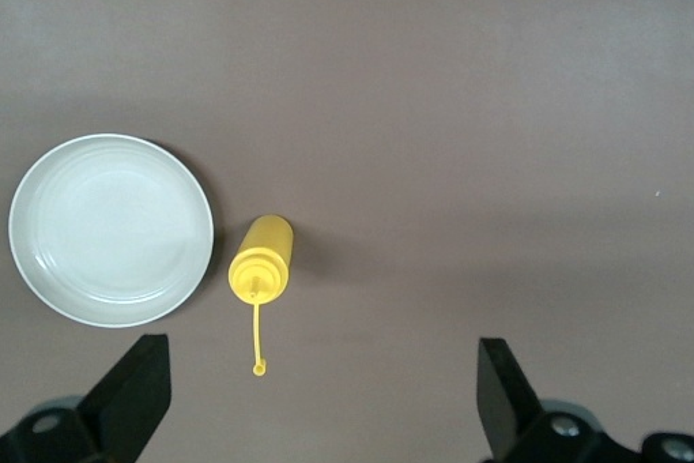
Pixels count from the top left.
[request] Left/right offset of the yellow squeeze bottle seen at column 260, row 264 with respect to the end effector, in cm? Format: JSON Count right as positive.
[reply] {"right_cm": -6.7}
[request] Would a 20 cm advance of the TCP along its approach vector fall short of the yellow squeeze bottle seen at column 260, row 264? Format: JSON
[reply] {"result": true}
